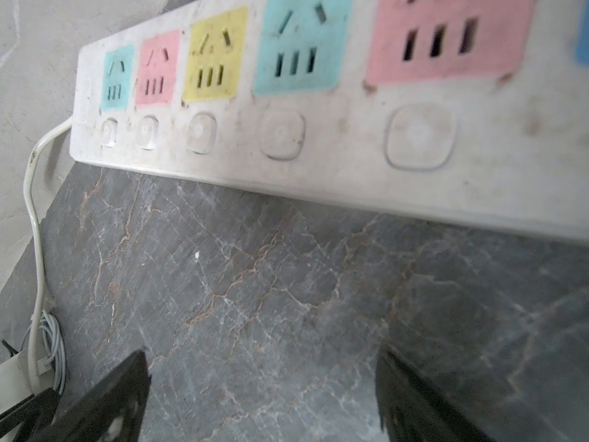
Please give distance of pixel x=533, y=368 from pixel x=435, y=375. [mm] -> 26 millimetres
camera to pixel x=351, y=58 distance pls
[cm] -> 8.3 centimetres
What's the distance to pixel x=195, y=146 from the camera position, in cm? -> 11.3 centimetres
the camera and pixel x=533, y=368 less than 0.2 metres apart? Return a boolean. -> true
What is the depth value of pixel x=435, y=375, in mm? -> 93 millimetres
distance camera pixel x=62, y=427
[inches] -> 2.1 inches
